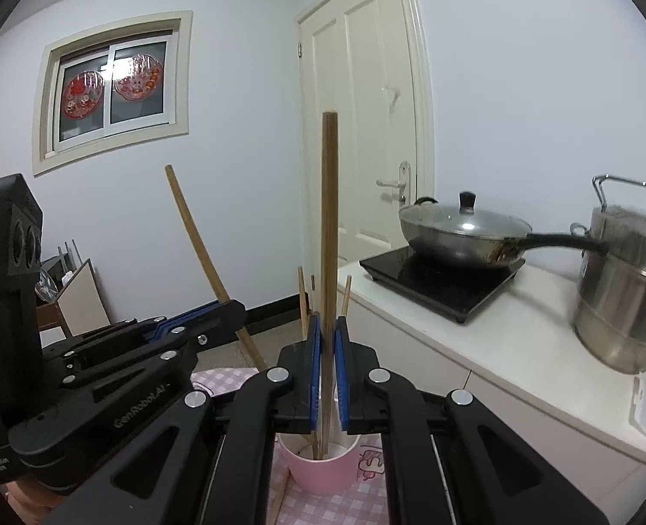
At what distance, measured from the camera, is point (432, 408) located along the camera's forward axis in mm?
67

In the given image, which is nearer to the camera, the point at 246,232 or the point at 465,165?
the point at 465,165

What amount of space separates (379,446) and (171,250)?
1473 millimetres

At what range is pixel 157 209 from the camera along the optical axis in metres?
1.26

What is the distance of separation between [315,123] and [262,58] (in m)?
0.59

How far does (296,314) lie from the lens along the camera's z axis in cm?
185.8

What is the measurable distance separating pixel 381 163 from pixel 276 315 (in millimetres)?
1272

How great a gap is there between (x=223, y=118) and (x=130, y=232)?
0.83 metres

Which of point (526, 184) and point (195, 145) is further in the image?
point (195, 145)

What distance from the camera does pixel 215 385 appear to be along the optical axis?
39.0 cm

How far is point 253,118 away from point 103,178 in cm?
95.0

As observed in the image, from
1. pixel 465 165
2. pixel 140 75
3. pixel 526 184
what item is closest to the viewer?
pixel 526 184

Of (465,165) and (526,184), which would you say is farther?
(465,165)

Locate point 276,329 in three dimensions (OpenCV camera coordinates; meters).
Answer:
(-0.309, 0.448, 1.716)

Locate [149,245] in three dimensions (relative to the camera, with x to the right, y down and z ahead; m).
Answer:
(-0.987, -0.095, 1.283)

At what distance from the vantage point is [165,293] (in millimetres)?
1408

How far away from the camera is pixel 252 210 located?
1.56 metres

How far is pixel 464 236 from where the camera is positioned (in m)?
0.42

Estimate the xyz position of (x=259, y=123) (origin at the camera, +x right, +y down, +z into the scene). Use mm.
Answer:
(-382, -828, 1404)

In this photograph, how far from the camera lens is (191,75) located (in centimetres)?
110.3

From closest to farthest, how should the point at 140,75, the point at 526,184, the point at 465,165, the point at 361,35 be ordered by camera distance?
the point at 526,184
the point at 465,165
the point at 361,35
the point at 140,75

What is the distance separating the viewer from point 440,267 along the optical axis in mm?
532

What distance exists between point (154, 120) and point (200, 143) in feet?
1.14
